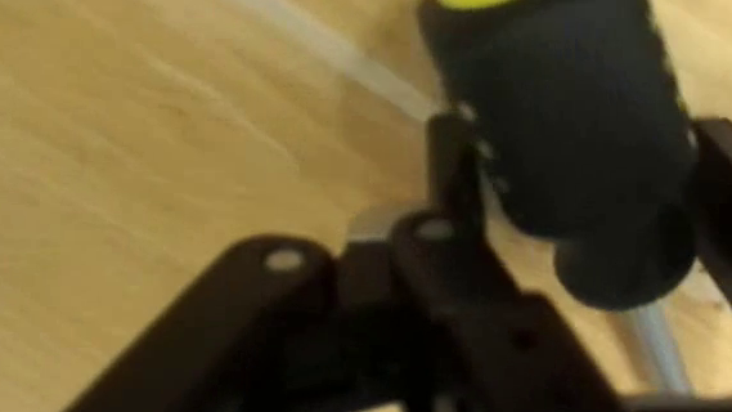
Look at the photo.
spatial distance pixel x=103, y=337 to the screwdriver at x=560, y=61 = 4.5 in
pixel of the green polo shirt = No green polo shirt visible
